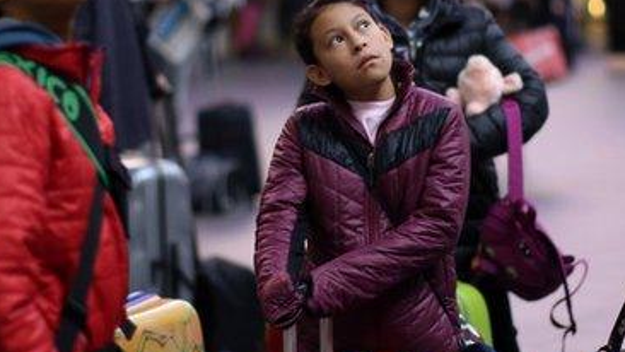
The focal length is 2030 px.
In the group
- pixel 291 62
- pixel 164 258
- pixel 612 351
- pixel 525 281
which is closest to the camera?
pixel 612 351

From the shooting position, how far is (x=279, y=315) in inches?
189

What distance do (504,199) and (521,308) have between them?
3.56 meters

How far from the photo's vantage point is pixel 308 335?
5120 millimetres

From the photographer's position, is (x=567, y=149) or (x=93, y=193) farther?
(x=567, y=149)

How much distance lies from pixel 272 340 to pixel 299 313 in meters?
0.47

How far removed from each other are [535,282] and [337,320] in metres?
1.05

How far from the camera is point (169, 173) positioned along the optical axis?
336 inches

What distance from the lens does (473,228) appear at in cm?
614

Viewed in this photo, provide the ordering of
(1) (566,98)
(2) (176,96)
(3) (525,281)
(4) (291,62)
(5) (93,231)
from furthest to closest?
(4) (291,62), (1) (566,98), (2) (176,96), (3) (525,281), (5) (93,231)

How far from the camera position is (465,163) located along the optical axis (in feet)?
16.6

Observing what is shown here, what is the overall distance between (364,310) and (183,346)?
46 centimetres

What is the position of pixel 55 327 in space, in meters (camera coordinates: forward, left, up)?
(3.56, 0.45, -0.26)

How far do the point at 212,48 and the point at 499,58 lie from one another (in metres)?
20.1

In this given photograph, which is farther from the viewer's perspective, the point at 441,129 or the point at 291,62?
the point at 291,62

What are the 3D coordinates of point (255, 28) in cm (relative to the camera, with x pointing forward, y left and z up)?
(3249, 92, 237)

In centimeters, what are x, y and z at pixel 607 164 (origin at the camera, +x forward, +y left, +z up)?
(1471, -215, 8)

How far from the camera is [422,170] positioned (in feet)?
16.5

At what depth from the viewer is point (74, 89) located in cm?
370

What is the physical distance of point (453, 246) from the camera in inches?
199

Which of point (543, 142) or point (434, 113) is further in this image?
point (543, 142)

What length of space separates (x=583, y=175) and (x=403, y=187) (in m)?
9.33

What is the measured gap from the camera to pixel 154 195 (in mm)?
8423
